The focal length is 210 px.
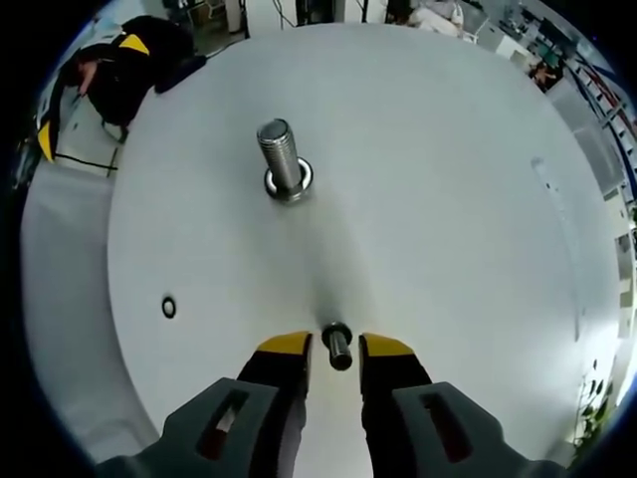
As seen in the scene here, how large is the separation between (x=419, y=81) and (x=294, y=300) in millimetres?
300

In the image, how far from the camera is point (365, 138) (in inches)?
6.67

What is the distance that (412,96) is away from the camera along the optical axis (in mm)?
189

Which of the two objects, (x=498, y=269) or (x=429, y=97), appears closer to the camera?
(x=498, y=269)

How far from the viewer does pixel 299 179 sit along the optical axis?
0.442 feet

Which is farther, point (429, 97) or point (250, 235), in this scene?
point (429, 97)

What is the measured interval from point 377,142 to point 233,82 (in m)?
0.214

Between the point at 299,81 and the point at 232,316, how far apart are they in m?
0.253

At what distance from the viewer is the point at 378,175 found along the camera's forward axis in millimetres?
160

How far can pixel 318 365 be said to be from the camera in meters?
0.126

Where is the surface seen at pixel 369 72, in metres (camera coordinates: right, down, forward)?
(0.056, -0.219, 0.201)

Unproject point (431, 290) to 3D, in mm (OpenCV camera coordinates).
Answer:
(77, 34, 138)

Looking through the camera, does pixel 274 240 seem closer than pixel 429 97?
Yes

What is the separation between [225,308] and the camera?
136 mm

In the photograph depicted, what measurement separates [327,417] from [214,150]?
0.248 meters

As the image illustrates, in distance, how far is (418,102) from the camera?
186 millimetres

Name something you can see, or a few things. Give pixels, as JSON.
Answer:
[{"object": "small upright bolt", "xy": [338, 345]}]

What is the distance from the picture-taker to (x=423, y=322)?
5.21 inches
